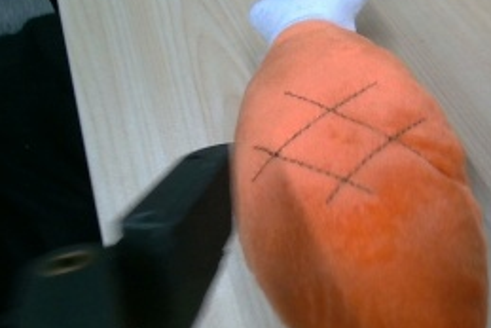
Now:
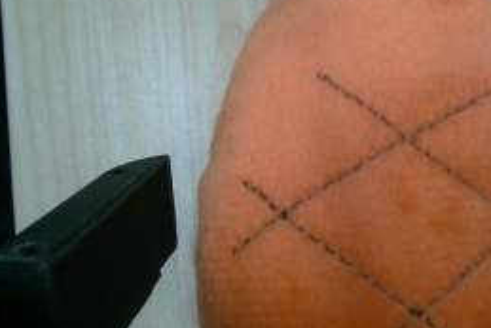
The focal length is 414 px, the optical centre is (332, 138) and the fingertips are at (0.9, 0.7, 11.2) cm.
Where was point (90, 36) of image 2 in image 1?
[140, 118]
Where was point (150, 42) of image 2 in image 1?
[180, 114]
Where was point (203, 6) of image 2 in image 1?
[212, 87]
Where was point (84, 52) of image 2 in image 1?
[137, 129]
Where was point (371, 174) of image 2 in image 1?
[314, 127]
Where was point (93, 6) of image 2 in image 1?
[140, 99]
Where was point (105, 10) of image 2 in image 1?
[148, 100]
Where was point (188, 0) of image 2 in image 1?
[202, 85]
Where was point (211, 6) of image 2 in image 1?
[217, 87]
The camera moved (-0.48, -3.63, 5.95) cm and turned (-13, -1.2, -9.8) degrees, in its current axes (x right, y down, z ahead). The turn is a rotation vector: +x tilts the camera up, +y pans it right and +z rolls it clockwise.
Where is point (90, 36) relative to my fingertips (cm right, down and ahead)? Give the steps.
Same point in image 1: (140, 118)
Lens distortion: small
With the camera's turn undone = (140, 118) rotated by (13, 1.2, 9.8) degrees = (156, -11)
Disparity in x = 156 − 90 = 66 px
Pixels from centre = 156 − 332 = -176 px
Depth = (focal length × move right − pixels from centre × move ahead) / disparity = (414 × (-0.48) − (-176) × 5.95) / 66 = (-198.72 − (-1047.2)) / 66 = 848.48 / 66 = 12.9 cm
Right of the camera = (x − centre x) × depth / focal length = (90 − 332) × 12.9 / 414 = -7.5 cm
Down from the camera = (y − centre y) × depth / focal length = (36 − 138) × 12.9 / 414 = -3.2 cm
Offset = (right, down, depth) − fingertips = (-7.5, -3.2, 12.9) − (0.9, 0.7, 11.2) = (-8.4, -3.9, 1.7) cm
If I closed now, would that point be between the fingertips? no
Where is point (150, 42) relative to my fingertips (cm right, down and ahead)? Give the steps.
Same point in image 1: (180, 114)
Lens distortion: small
With the camera's turn undone = (180, 114) rotated by (13, 1.2, 9.8) degrees = (198, -9)
Disparity in y = -9 − 42 = -51 px
Pixels from centre = -9 − 138 = -147 px
Depth = (focal length × move down − pixels from centre × move ahead) / disparity = (414 × (-3.63) − (-147) × 5.95) / (-51) = (-1502.82 − (-874.65)) / (-51) = -628.17 / (-51) = 12.3 cm
Right of the camera = (x − centre x) × depth / focal length = (150 − 332) × 12.3 / 414 = -5.4 cm
Down from the camera = (y − centre y) × depth / focal length = (42 − 138) × 12.3 / 414 = -2.9 cm
Offset = (right, down, depth) − fingertips = (-5.4, -2.9, 12.3) − (0.9, 0.7, 11.2) = (-6.3, -3.6, 1.1) cm
If I closed now, would that point be between the fingertips? no
